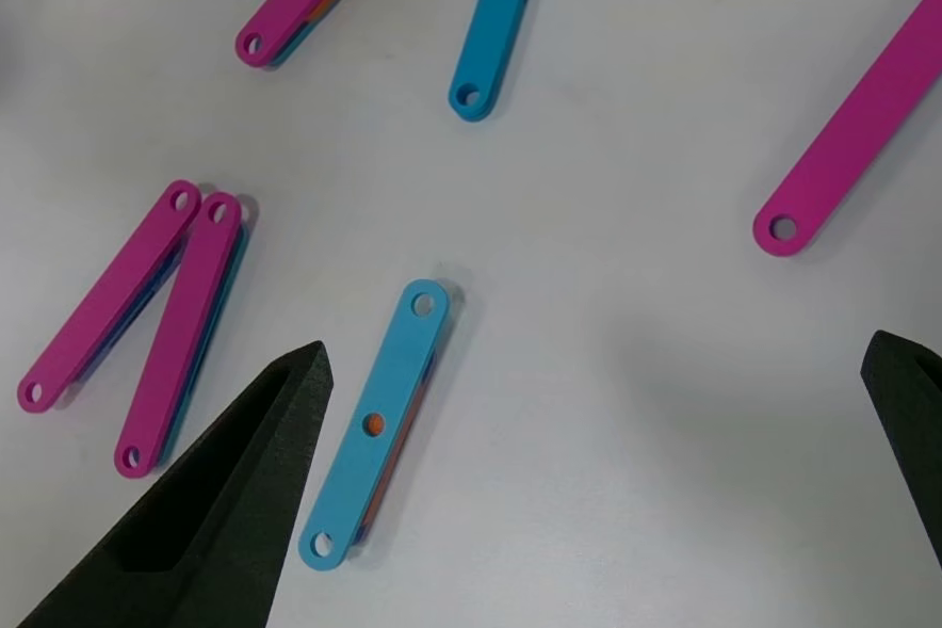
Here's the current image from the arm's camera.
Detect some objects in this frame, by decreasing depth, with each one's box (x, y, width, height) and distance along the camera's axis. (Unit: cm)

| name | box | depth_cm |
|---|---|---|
| magenta plastic strip | [17, 180, 184, 233] | 30.8 |
| magenta plastic strip | [115, 192, 127, 286] | 29.6 |
| blue plastic strip | [298, 279, 152, 291] | 26.6 |

